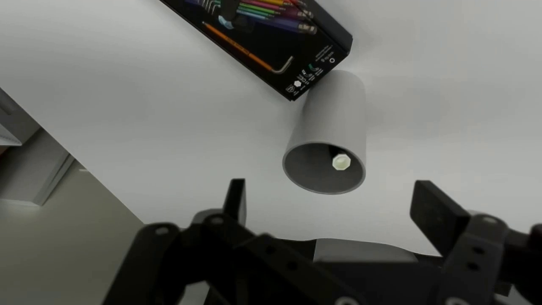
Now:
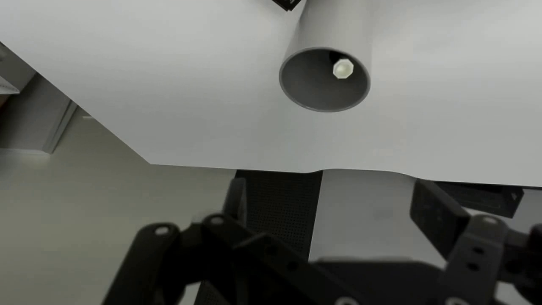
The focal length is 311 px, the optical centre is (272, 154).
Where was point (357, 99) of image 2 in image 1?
[353, 185]
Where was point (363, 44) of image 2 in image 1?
[359, 140]
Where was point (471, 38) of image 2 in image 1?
[454, 133]
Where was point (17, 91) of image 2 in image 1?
[20, 143]
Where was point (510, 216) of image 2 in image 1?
[506, 296]
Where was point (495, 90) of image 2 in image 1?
[479, 178]
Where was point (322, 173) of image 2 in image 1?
[315, 242]
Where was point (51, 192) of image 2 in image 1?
[34, 247]
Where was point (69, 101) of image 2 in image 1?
[67, 155]
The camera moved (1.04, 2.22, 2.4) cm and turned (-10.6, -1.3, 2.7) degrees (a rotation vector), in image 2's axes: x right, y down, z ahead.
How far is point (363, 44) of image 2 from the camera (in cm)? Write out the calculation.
Match in image 1: (359, 140)
Lens distortion: small
Corrected for the turn = (359, 140) rotated by (10.6, 1.3, -2.7) degrees = (367, 76)
Disparity in y = 76 - 44 = 32 px
Pixels from centre = 76 - 154 = -78 px
Depth = (focal length * move down - pixels from centre * move ahead) / disparity = (311 * 2.22 - (-78) * 2.4) / 32 = (690.42 - (-187.2)) / 32 = 877.62 / 32 = 27.4 cm
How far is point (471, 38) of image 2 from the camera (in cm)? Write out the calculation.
Match in image 1: (454, 133)
Lens distortion: small
Corrected for the turn = (454, 133) rotated by (10.6, 1.3, -2.7) degrees = (467, 64)
Disparity in y = 64 - 38 = 26 px
Pixels from centre = 64 - 154 = -90 px
Depth = (focal length * move down - pixels from centre * move ahead) / disparity = (311 * 2.22 - (-90) * 2.4) / 26 = (690.42 - (-216)) / 26 = 906.42 / 26 = 34.9 cm
